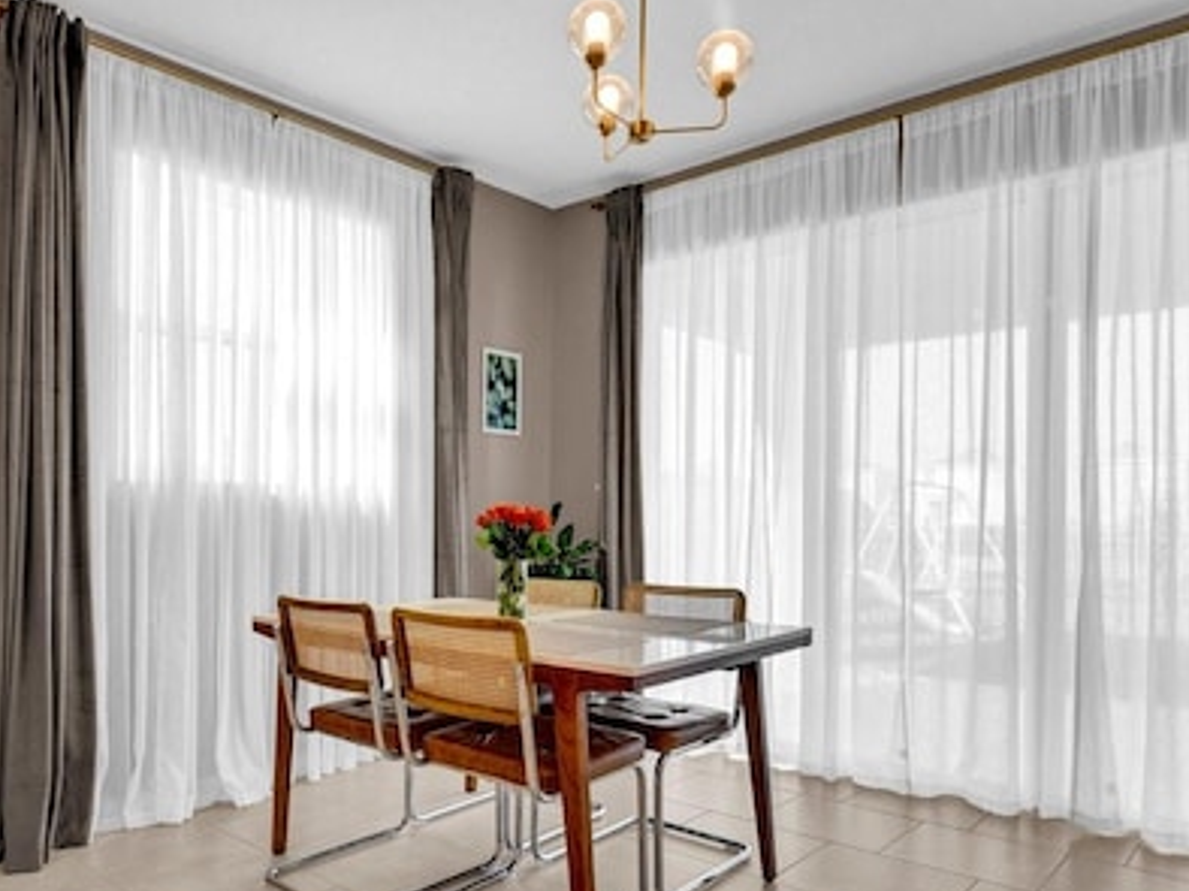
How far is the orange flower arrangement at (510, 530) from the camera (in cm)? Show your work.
Edges: (475, 527), (553, 527)
Physical span ≈ 23.8 cm
Span in pixels = 553 - 475 = 78 px
Focal length ≈ 930 px
Distance = focal length * physical span / span in pixels = 930 * 23.8 / 78 = 283.8 cm
